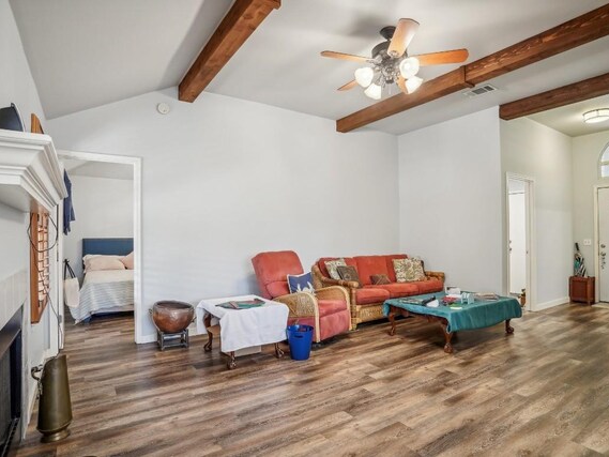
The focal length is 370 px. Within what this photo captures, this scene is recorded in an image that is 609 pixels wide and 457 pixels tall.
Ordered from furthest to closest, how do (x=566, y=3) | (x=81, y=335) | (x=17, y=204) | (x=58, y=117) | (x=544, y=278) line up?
(x=544, y=278), (x=81, y=335), (x=58, y=117), (x=566, y=3), (x=17, y=204)

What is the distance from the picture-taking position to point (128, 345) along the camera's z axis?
13.5ft

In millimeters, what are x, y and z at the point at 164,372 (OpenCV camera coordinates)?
(-1248, 1286, 3271)

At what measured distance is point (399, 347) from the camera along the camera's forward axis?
3944 millimetres

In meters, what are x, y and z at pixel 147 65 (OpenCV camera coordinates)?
(-1.47, -1.52, 3.43)

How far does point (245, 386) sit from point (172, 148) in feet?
9.33

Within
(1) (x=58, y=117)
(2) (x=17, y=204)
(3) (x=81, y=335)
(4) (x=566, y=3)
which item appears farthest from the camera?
(3) (x=81, y=335)

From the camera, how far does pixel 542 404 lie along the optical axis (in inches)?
103

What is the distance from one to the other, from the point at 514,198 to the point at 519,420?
512cm

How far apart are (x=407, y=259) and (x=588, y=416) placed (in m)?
3.52

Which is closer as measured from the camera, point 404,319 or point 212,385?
point 212,385

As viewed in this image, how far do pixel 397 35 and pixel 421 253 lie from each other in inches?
160

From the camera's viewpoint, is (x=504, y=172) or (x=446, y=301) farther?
(x=504, y=172)

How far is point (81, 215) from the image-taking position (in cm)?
707

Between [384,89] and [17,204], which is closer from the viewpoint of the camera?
[17,204]

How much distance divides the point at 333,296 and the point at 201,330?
1.63m

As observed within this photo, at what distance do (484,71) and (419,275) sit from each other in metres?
3.03

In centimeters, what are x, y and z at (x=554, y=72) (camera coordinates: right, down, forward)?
(279, -174, 406)

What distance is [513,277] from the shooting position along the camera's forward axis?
6.57 m

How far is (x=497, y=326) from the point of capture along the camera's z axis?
475 cm

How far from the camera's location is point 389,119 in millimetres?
5663

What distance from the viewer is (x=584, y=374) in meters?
3.15

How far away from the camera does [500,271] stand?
199 inches
